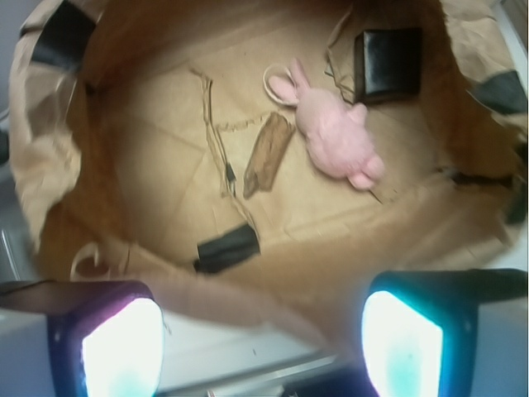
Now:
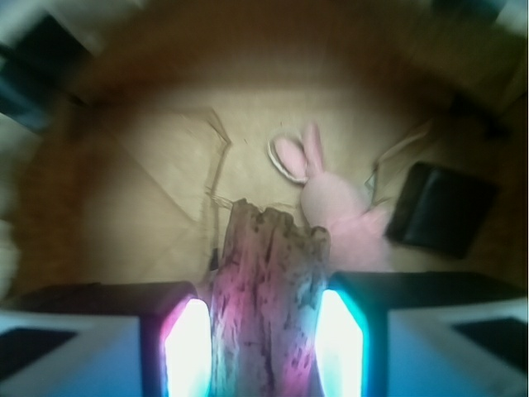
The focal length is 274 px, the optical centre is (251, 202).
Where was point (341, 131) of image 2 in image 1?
[292, 41]
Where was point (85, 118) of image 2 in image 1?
[96, 104]
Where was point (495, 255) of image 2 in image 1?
[447, 86]
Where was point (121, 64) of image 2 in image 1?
[113, 48]
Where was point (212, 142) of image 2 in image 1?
[198, 85]
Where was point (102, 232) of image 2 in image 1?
[136, 185]
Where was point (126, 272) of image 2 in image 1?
[164, 210]
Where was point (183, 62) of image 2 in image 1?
[157, 32]
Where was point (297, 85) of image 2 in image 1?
[247, 20]
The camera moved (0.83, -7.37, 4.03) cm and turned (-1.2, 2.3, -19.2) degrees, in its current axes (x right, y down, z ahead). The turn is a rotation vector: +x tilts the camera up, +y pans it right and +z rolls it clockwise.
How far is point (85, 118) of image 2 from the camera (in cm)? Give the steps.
In image 1: (96, 104)
Lens distortion: too large to triangulate
Depth by eye ≈ 18.5 cm
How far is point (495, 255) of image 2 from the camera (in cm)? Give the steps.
In image 1: (447, 86)
Lens distortion: too large to triangulate
Depth by eye ≈ 15.9 cm
